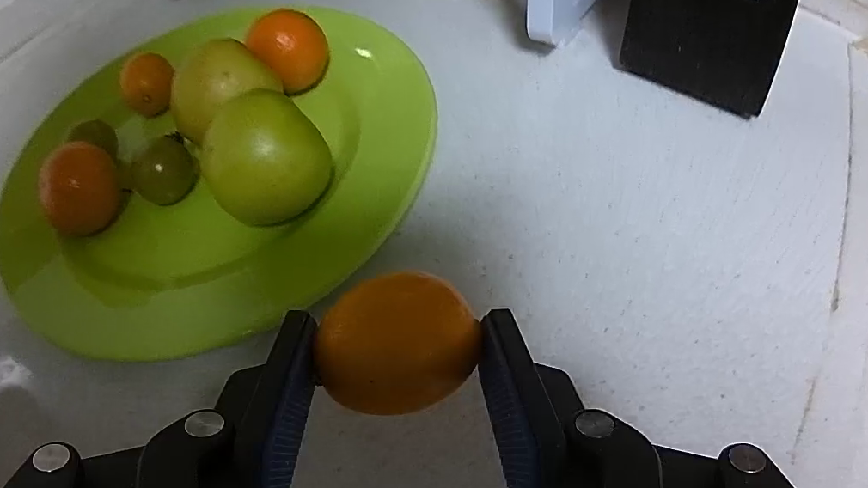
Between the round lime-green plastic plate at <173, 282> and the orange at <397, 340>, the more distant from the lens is the round lime-green plastic plate.
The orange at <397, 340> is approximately 35 mm in width.
